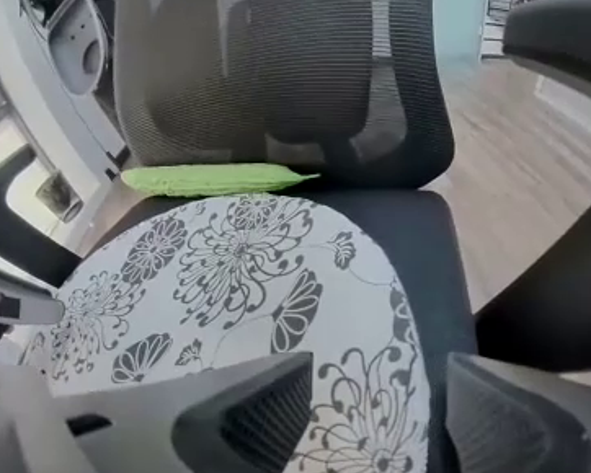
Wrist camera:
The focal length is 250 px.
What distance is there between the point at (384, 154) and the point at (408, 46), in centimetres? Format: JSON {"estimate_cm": 11.9}
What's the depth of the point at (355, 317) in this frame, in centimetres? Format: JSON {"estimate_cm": 14.3}
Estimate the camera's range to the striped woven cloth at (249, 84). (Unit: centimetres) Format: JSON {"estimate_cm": null}
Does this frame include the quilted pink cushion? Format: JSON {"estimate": false}
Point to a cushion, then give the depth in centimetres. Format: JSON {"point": [222, 276], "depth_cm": 23.3}
